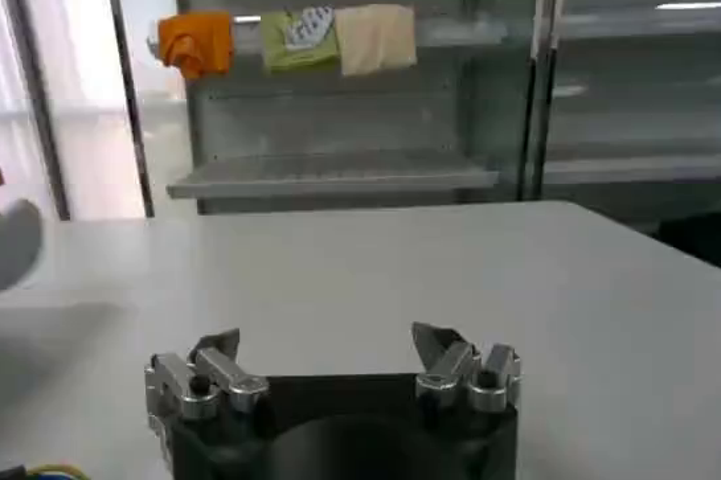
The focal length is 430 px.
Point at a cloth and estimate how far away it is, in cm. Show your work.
Location: (376, 40)
Opposite edges: (339, 43), (413, 34)
Span in the image = sqrt((413 - 339)^2 + (43 - 34)^2) = 75 px
Real span: about 18.3 cm
Distance from the camera = focal length * real span / span in the image = 430 * 18.3 / 75 = 104.9 cm
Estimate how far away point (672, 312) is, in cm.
33.5
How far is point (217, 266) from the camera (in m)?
0.452
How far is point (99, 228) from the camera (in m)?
0.592
